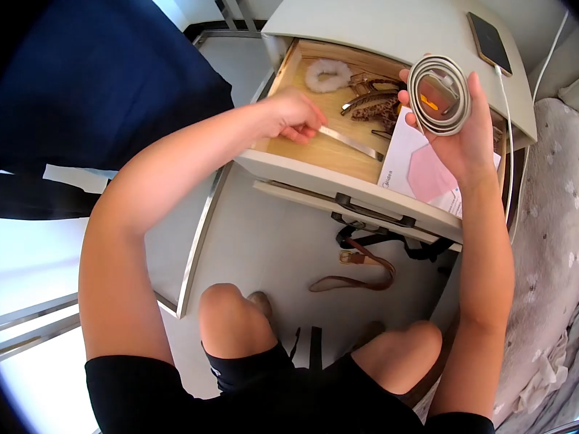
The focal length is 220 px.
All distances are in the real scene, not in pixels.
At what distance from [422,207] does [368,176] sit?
0.125 meters

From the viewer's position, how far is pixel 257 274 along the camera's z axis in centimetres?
69.8

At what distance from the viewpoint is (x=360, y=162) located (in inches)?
13.44

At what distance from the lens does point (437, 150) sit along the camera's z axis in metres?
0.213

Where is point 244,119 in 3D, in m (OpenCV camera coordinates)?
(-0.049, -0.104, 0.216)

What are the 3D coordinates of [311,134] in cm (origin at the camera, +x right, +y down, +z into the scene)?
(3.3, -12.7, 32.5)

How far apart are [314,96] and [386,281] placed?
22.08 inches

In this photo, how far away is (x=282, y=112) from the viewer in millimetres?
246

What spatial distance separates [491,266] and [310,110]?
311 mm

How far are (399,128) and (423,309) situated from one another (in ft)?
1.987

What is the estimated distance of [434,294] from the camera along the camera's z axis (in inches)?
23.89

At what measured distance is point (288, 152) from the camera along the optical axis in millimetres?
359

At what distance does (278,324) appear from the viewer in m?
0.662

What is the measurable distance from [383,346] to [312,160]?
39.1 cm

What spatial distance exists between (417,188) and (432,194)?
0.101 ft

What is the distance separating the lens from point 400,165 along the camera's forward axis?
0.315 meters

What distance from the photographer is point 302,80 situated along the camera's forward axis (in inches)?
13.46

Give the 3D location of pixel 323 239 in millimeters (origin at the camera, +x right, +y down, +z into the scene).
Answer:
(103, 67, 669)
